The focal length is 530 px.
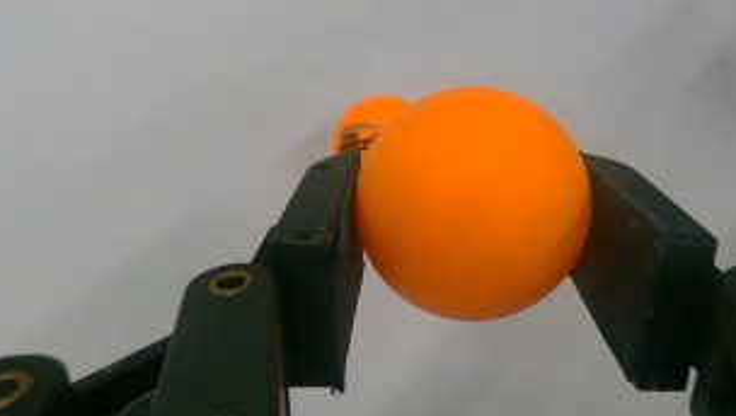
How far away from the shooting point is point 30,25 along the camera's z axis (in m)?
0.255

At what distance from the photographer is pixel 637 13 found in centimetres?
26.9

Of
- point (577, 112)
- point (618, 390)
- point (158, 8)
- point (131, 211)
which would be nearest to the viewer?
point (618, 390)

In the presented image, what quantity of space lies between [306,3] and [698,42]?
8.13 inches

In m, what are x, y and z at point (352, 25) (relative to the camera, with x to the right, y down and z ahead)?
(-0.007, -0.091, 0.259)

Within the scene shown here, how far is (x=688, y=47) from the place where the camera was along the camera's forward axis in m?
0.259

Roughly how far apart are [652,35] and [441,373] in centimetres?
20.9

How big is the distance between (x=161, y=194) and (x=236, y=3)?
11.0 cm

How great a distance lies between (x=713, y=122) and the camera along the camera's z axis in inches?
9.33

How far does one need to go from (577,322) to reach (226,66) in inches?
7.39

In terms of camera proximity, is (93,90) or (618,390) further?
(93,90)

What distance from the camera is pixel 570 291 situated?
7.83 inches

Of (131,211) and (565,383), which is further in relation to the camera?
(131,211)

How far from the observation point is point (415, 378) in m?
0.184

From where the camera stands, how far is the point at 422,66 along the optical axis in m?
0.248

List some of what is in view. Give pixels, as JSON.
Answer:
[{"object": "held ball", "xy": [475, 199]}]

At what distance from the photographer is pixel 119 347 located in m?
0.188

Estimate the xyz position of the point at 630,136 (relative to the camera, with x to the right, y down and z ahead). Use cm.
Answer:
(12.2, -3.3, 23.3)
